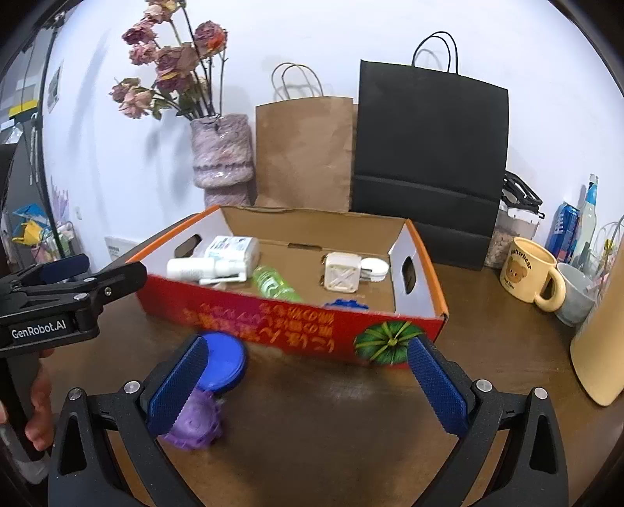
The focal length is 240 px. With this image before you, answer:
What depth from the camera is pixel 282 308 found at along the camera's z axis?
0.589ft

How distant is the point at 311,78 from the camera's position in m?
0.378

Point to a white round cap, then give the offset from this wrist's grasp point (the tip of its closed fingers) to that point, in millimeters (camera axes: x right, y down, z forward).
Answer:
(374, 267), offset (88, -32, 189)

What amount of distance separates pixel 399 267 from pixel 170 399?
0.988 ft

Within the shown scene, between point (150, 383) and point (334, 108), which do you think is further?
point (334, 108)

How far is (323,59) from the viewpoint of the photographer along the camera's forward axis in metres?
0.347

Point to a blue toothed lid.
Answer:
[345, 304]

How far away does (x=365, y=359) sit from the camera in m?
0.194

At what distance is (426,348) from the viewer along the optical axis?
9.1 centimetres

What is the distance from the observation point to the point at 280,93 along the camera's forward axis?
1.345ft

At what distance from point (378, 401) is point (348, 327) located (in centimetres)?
7.1

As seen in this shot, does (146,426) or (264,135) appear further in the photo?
(264,135)

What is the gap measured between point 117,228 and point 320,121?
3.193 feet

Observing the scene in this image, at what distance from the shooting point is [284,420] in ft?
0.511

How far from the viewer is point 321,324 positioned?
181mm

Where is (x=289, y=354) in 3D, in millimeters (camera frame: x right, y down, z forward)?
(-18, 85, 214)

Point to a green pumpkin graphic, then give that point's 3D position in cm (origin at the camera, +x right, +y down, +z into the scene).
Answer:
[387, 343], at (6.4, 6.4, 17.8)

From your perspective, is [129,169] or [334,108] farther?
[129,169]

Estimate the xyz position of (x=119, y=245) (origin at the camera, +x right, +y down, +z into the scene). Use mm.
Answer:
(-874, -89, 847)

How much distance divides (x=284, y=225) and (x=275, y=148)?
0.541ft
